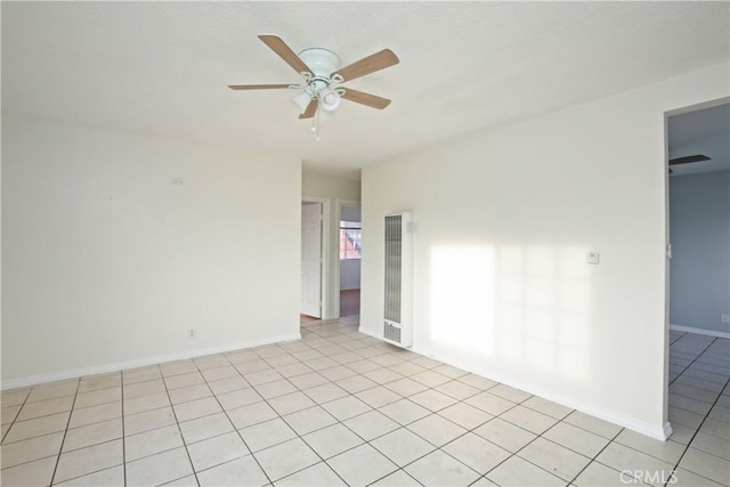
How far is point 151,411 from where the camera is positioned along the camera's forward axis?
8.83 feet

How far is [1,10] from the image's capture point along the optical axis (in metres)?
1.70

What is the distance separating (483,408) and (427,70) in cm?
262

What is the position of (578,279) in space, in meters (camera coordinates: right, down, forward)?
(1.75, 0.30, 2.75)

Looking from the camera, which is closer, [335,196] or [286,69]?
[286,69]

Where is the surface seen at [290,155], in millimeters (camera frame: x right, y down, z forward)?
(-1009, -1186, 4543)

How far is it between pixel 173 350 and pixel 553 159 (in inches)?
173

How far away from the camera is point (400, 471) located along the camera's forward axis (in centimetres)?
199

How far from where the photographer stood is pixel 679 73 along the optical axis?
7.39 ft

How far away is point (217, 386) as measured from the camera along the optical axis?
10.4 ft

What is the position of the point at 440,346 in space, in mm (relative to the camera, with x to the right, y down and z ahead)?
(877, 1188, 3893)

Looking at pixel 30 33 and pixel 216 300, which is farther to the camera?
pixel 216 300

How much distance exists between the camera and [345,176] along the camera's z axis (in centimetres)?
584

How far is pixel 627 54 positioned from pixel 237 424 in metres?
3.58

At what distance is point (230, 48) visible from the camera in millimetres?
2004

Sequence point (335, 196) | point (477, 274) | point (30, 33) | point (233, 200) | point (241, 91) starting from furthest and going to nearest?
point (335, 196) > point (233, 200) > point (477, 274) > point (241, 91) > point (30, 33)

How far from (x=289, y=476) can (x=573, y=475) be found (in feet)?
5.44

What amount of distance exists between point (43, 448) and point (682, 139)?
20.3ft

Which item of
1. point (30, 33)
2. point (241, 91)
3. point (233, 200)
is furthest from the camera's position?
point (233, 200)

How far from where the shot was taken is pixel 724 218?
501 cm

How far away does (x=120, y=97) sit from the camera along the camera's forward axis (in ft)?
8.84

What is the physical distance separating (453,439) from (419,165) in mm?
2984

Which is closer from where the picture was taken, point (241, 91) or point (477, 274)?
point (241, 91)
